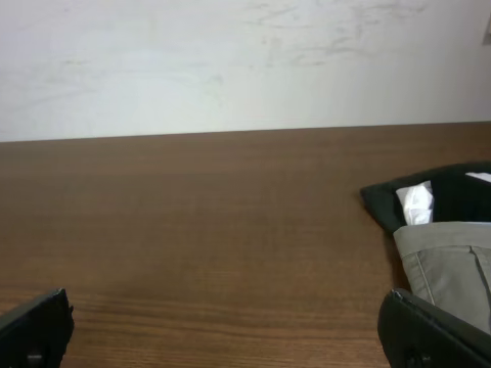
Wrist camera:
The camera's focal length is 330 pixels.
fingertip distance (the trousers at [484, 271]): 0.266 m
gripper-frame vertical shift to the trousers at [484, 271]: down by 0.100 m
